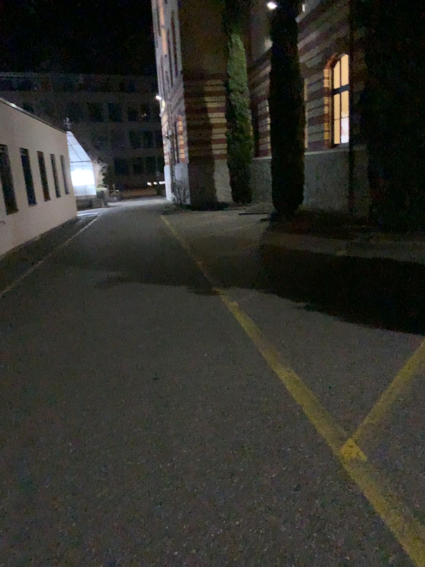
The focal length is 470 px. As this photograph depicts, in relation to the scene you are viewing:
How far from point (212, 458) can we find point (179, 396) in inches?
31.5

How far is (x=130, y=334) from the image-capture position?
472cm

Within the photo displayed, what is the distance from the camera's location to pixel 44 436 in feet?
9.70

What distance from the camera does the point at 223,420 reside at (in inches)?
116

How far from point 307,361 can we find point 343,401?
0.70 m

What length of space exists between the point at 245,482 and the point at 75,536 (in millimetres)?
824

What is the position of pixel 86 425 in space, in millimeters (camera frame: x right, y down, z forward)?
(-808, 954, 3039)

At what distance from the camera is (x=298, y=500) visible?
7.18ft

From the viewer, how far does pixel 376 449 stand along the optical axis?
250 cm

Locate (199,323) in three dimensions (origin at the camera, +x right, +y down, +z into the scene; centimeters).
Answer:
(-13, 48, 488)

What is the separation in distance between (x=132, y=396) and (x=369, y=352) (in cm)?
189

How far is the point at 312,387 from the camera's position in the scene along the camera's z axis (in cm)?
327

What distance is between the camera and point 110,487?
2.41 m

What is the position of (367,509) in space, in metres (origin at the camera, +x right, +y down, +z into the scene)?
(0.68, 1.02, 2.07)

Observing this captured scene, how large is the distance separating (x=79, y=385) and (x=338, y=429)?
1979mm

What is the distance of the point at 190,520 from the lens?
83.7 inches

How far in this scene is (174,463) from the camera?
8.40ft
